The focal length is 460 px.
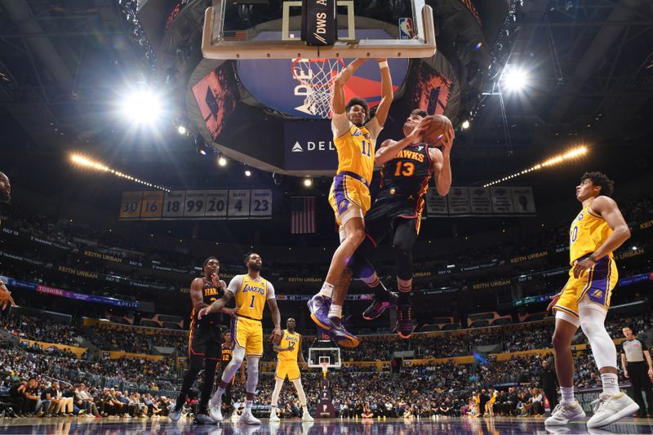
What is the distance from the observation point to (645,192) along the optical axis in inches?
1129

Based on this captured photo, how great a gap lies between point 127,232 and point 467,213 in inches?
1027

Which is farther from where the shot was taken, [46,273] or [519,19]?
[46,273]

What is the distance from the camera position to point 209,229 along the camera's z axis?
125 ft

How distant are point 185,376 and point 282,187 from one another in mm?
14127

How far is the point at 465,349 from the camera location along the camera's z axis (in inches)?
1283

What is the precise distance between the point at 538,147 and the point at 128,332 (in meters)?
29.1

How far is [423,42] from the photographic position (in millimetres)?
4270

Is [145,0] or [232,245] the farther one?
[232,245]

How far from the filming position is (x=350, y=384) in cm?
2928

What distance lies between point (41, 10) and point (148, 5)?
338 inches

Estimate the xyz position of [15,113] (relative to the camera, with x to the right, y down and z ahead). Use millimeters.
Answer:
(-14606, -4900, 21453)

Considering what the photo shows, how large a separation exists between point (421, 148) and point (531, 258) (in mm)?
30013

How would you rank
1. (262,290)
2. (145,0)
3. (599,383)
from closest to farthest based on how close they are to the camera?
(262,290), (145,0), (599,383)

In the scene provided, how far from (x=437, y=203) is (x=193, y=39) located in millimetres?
17344

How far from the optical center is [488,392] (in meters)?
22.8

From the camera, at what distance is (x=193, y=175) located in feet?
98.7

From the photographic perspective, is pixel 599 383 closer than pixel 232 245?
Yes

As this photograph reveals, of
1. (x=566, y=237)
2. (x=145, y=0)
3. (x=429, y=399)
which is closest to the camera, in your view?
(x=145, y=0)

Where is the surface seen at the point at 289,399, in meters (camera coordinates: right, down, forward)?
(-1.60, 7.83, 19.67)

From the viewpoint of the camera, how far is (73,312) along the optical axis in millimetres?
31547

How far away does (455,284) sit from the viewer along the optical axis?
3591cm

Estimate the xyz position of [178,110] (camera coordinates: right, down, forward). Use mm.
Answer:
(-3614, -2608, 11156)
